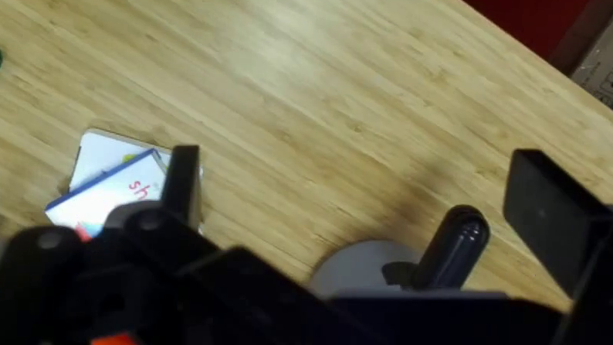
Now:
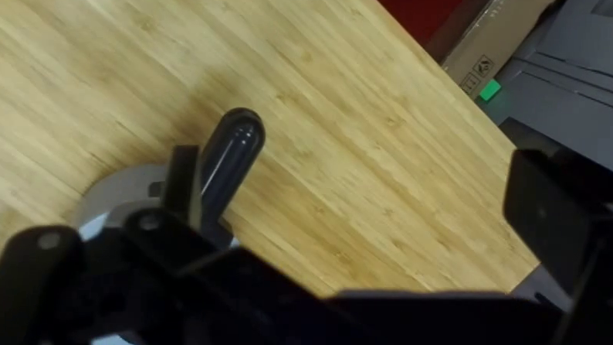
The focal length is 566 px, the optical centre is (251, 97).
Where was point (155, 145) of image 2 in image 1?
[371, 222]
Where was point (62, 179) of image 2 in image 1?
[296, 257]
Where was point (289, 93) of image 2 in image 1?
[487, 167]
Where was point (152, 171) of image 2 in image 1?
[379, 250]
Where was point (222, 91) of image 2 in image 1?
[428, 173]
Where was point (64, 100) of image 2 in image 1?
[294, 196]
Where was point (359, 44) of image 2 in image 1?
[552, 117]
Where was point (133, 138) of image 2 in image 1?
[351, 219]
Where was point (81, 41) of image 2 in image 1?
[304, 148]
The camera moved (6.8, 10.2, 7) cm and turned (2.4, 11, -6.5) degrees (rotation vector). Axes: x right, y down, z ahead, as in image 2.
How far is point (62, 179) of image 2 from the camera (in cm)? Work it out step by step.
In image 1: (296, 257)
Lens distortion: small
Corrected for the turn = (296, 257) rotated by (-2.4, -11, 6.5) degrees = (167, 282)
Shift in x = 167 - 62 = 105 px
Pixels from centre = 167 - 251 = -84 px
Depth = (focal length * move right - pixels from centre * move ahead) / shift = (566 * 6.8 - (-84) * 7) / 105 = (3848.8 - (-588)) / 105 = 4436.8 / 105 = 42.3 cm
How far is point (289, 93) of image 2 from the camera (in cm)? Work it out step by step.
In image 1: (487, 167)
Lens distortion: small
Corrected for the turn = (487, 167) rotated by (-2.4, -11, 6.5) degrees = (359, 206)
Shift in y = 206 - 93 = 113 px
Pixels from centre = 206 - 97 = 109 px
Depth = (focal length * move down - pixels from centre * move ahead) / shift = (566 * 10.2 - 109 * 7) / 113 = (5773.2 - 763) / 113 = 5010.2 / 113 = 44.3 cm
